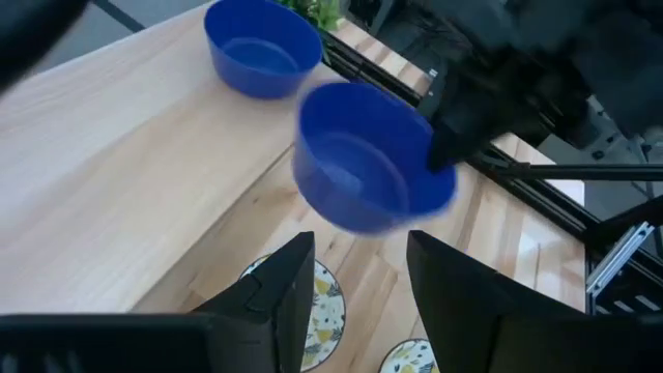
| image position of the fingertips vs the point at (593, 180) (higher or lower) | lower |
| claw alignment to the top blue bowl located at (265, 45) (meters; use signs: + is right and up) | (-0.087, 0.080) |
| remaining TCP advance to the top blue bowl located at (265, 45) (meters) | 0.306 |
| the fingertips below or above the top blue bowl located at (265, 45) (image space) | below |
